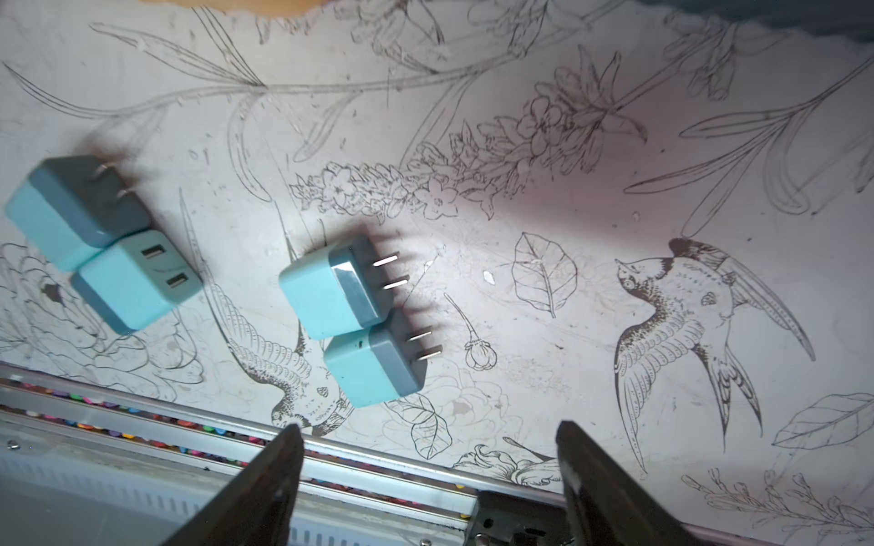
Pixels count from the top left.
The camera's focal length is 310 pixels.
Question: How much space is there between your fingertips and the teal plug @ (374, 359)?
Answer: Roughly 0.075 m.

